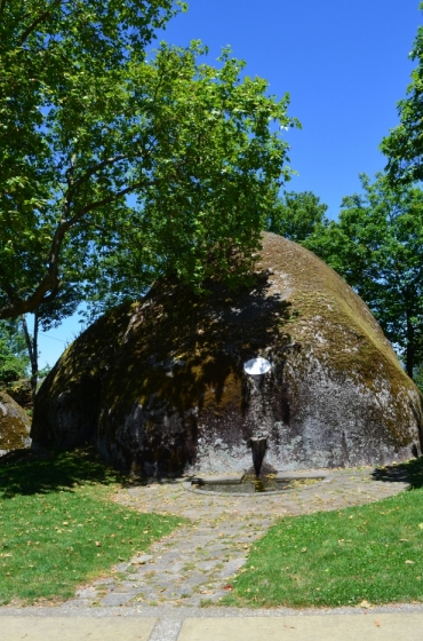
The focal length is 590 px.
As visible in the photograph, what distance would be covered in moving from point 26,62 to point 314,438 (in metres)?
11.6

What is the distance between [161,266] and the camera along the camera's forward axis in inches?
746

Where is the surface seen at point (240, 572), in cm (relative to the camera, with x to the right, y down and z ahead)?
(35, 306, 716)

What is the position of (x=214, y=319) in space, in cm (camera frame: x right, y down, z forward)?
(9, -2, 1783)

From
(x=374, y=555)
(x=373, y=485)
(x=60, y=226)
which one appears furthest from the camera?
(x=60, y=226)

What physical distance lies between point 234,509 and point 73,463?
668cm

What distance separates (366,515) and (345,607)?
3.58m

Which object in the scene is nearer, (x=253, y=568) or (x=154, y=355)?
(x=253, y=568)

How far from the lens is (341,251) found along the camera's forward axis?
28.3 metres

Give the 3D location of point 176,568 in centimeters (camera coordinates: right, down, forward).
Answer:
(-46, 327, 779)

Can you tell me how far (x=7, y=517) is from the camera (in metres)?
10.4

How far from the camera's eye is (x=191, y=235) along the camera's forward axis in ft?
55.2

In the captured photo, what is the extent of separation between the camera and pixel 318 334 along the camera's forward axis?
16.3 m

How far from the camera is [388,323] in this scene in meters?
27.4

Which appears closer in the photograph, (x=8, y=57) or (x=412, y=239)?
(x=8, y=57)

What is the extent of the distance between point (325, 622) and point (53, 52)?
14571 mm

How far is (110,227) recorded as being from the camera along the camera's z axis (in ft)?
58.2

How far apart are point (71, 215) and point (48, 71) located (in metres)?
4.56

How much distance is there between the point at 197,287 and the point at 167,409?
355cm

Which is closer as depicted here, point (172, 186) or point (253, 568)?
point (253, 568)

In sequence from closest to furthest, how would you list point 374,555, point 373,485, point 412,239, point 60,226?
point 374,555
point 373,485
point 60,226
point 412,239

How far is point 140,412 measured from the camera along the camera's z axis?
16.1 meters

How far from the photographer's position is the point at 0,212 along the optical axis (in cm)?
1137
